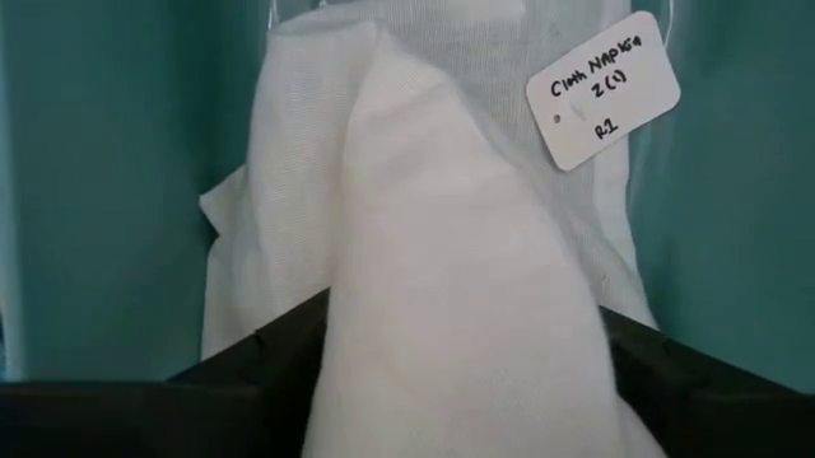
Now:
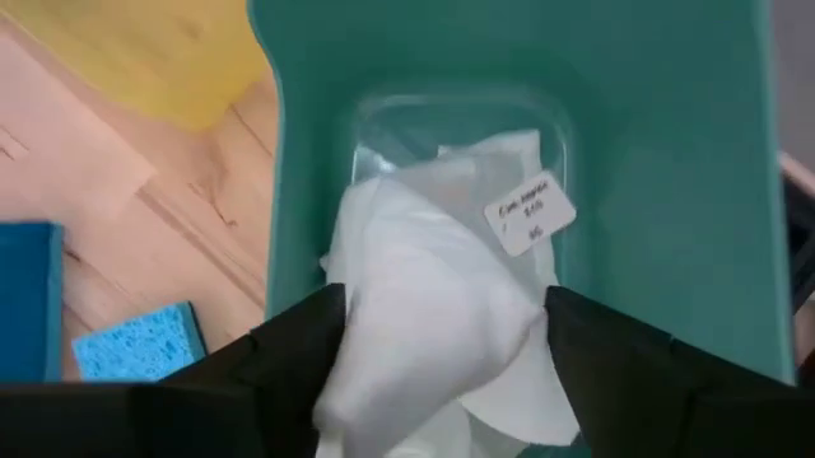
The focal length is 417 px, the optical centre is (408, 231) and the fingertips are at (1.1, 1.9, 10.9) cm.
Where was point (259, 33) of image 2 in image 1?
out of view
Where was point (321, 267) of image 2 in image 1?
[206, 216]
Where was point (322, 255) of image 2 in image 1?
[214, 184]
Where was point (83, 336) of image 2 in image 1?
out of view
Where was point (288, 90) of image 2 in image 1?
out of view
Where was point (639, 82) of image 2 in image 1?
out of view
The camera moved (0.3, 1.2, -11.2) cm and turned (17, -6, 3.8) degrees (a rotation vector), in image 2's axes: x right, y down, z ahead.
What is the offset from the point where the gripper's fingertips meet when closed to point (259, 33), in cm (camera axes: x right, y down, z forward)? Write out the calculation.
In image 1: out of view, so can't triangulate
Estimated depth ≈ 15.8 cm
Right of the camera = (x − centre x) × depth / focal length = (259 − 408) × 15.8 / 417 = -5.6 cm
Down from the camera = (y − centre y) × depth / focal length = (33 − 231) × 15.8 / 417 = -7.5 cm
Offset = (right, down, depth) − fingertips = (-5.6, -7.5, 15.8) − (1.1, 1.9, 10.9) = (-6.7, -9.4, 4.9) cm
Between the fingers? no
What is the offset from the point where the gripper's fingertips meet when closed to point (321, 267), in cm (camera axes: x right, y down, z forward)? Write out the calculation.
In image 1: (206, 216)
Lens distortion: small
Without the rotation = (206, 216) rotated by (-17, 6, -3.8) degrees = (255, 352)
Disparity in y = 352 − 267 = 85 px
Pixels from centre = 352 − 231 = 121 px
Depth = (focal length × move down − pixels from centre × move ahead) / disparity = (417 × 1.2 − 121 × (-11.2)) / 85 = (500.4 − (-1355.2)) / 85 = 1855.6 / 85 = 21.8 cm
Right of the camera = (x − centre x) × depth / focal length = (321 − 408) × 21.8 / 417 = -4.5 cm
Down from the camera = (y − centre y) × depth / focal length = (267 − 231) × 21.8 / 417 = 1.9 cm
Offset = (right, down, depth) − fingertips = (-4.5, 1.9, 21.8) − (1.1, 1.9, 10.9) = (-5.6, 0.0, 10.9) cm
Between the fingers? no
